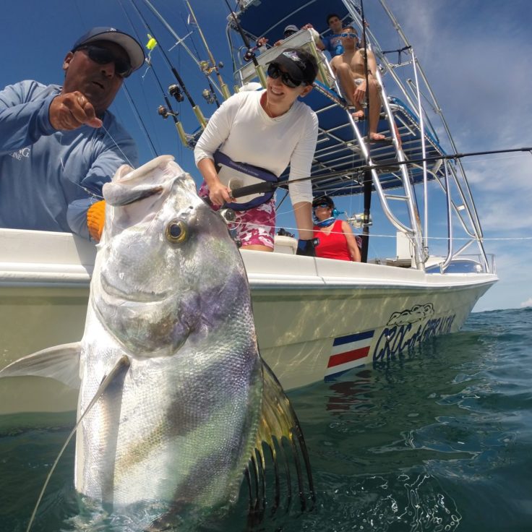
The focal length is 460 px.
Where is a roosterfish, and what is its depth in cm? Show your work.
Position in the image: (172, 363)
Edges: (136, 170), (199, 507)
Apparent size = √((199 − 136)² + (507 − 170)²) = 343 px
Physical size ≈ 66.2 cm
Depth = focal length × physical size ÷ apparent size = 460 × 66.2 ÷ 343 = 88.8 cm
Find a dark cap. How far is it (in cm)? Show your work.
Position in the image: (117, 40)
Edges: (85, 32), (143, 53)
Apparent size = √((143 − 85)² + (53 − 32)²) = 62 px
Physical size ≈ 19.0 cm
Depth = focal length × physical size ÷ apparent size = 460 × 19.0 ÷ 62 = 141.0 cm
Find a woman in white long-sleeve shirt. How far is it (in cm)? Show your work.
Position in the image: (264, 148)
Edges: (249, 247), (285, 50)
Apparent size = √((285 − 249)² + (247 − 50)²) = 200 px
Physical size ≈ 81.6 cm
Depth = focal length × physical size ÷ apparent size = 460 × 81.6 ÷ 200 = 187.7 cm
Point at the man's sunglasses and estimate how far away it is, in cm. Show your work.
Position in the image: (108, 59)
Edges: (79, 47), (131, 70)
Apparent size = √((131 − 79)² + (70 − 47)²) = 57 px
Physical size ≈ 17.8 cm
Depth = focal length × physical size ÷ apparent size = 460 × 17.8 ÷ 57 = 143.6 cm
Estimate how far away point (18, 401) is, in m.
1.289
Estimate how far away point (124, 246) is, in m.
0.914
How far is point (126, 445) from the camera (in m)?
0.853
